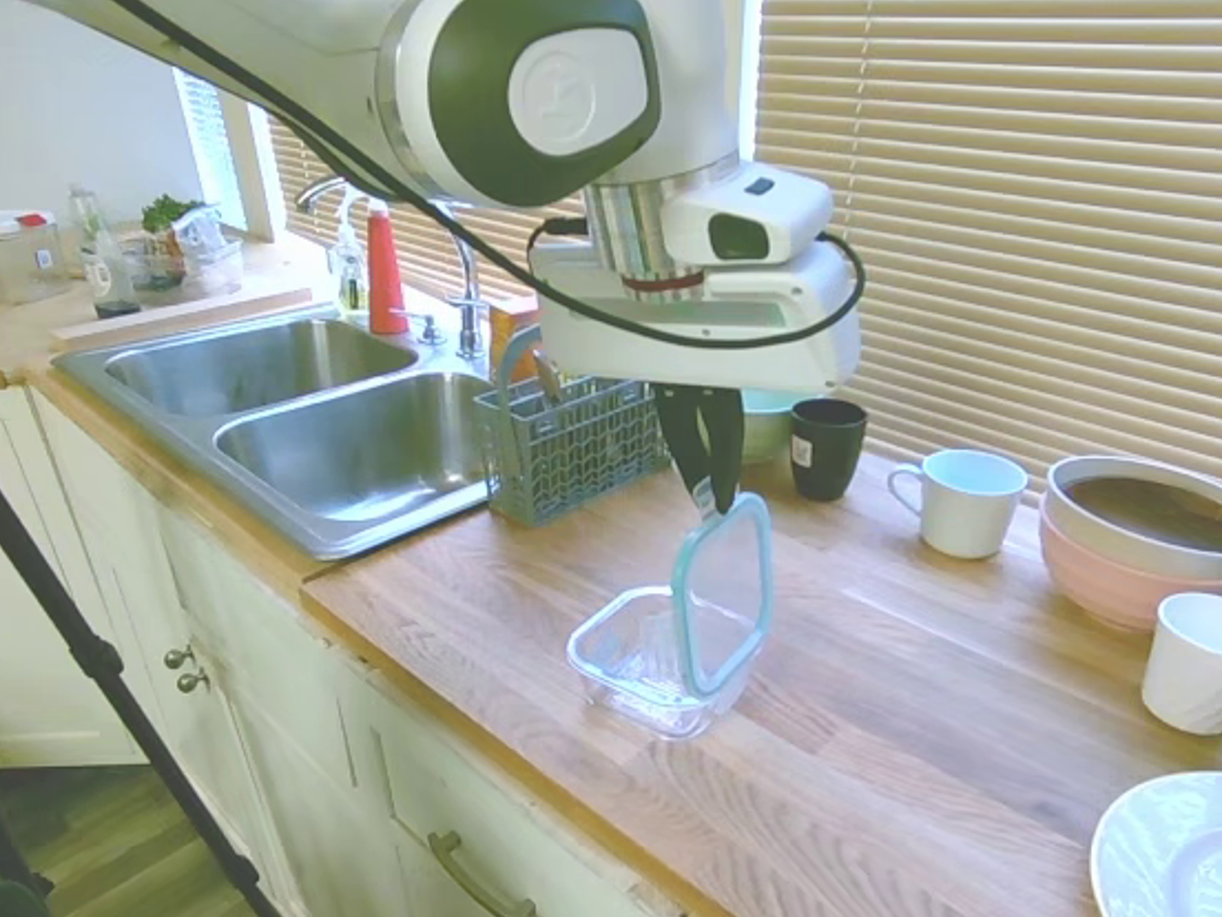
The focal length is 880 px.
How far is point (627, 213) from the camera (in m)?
0.44
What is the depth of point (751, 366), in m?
0.49
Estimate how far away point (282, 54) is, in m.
0.40
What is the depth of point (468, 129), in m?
0.35
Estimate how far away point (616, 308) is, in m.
0.52
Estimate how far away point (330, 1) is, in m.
0.41
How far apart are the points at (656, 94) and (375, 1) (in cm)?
13.9
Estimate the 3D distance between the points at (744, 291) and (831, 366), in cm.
6.1
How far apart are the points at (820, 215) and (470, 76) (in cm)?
18.4
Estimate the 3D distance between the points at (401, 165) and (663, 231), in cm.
12.8
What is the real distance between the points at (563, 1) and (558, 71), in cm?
2.6
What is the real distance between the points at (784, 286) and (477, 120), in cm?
17.2
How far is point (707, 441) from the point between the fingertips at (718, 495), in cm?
5.0
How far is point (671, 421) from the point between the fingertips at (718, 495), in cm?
6.3
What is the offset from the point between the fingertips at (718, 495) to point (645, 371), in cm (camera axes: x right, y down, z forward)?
-4.8, -7.3, -5.3
